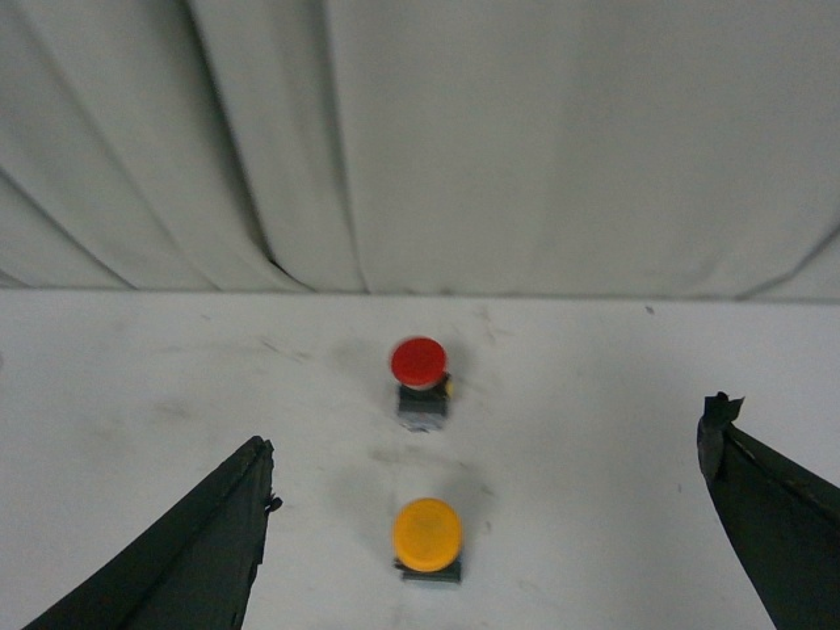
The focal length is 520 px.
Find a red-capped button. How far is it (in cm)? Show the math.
Pixel: (418, 360)
Edge pixels: (391, 362), (445, 362)
Size in the image = 445 - 391 = 54 px
Real size ≈ 3.6 cm
Distance = focal length × real size / size in the image = 520 × 3.6 / 54 = 34.7 cm
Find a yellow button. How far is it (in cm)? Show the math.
Pixel: (427, 525)
Edge pixels: (427, 498), (427, 571)
Size in the image = 571 - 498 = 73 px
Real size ≈ 3.7 cm
Distance = focal length × real size / size in the image = 520 × 3.7 / 73 = 26.4 cm
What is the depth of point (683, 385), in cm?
41.0
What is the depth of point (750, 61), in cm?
26.0
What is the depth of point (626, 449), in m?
0.380
